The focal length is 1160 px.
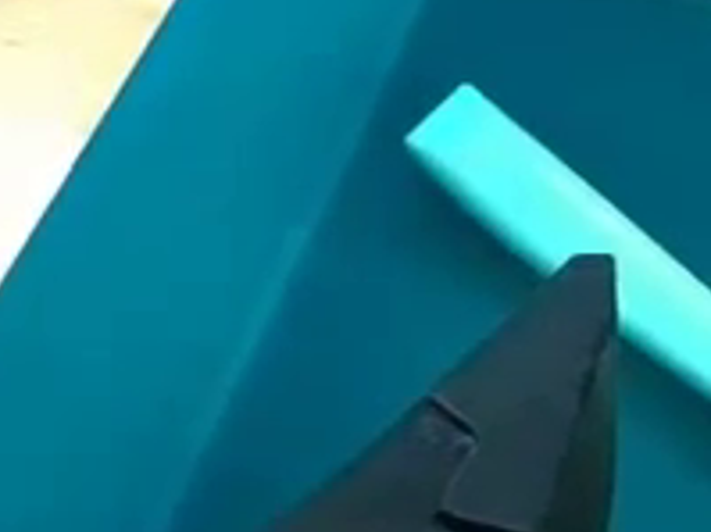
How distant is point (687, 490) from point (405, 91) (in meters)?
0.100

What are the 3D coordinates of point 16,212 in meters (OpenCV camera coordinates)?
(-0.067, -0.012, 0.259)

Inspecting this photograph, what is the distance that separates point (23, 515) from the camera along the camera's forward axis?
189 mm

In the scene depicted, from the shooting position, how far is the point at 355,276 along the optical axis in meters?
0.234

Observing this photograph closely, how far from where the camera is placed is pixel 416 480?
0.067m

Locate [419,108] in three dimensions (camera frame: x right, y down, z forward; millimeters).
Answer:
(14, -33, 246)

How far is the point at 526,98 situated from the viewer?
0.242m

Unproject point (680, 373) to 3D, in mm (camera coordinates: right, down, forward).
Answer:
(58, 20, 207)

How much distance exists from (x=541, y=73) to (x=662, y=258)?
0.054 meters

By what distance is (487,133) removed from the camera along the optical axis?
0.227 m

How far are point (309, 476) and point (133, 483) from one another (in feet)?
0.097

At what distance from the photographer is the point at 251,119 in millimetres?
214

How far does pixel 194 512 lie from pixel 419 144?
0.077m

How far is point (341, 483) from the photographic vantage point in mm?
68

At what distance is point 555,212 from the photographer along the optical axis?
21.9 centimetres

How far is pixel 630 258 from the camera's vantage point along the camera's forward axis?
21.1 cm
